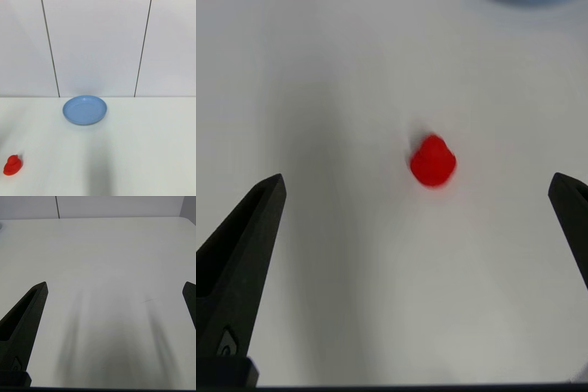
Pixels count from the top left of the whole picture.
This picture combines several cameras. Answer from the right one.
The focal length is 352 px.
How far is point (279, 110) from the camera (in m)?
0.412
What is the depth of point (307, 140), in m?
0.396
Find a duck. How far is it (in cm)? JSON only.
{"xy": [433, 161], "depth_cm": 33.9}
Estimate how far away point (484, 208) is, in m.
0.352
